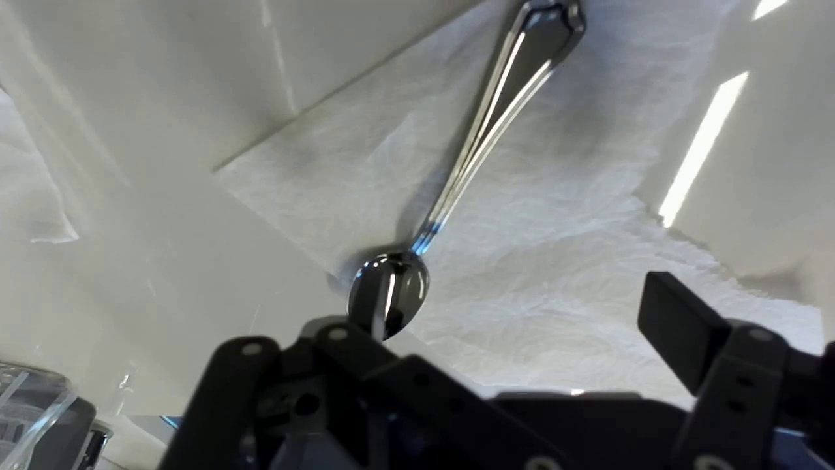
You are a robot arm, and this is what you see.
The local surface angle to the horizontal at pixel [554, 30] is 2 deg.
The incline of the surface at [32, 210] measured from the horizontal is 1 deg.
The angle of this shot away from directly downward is 49 deg.
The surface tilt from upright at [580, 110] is 90 deg.
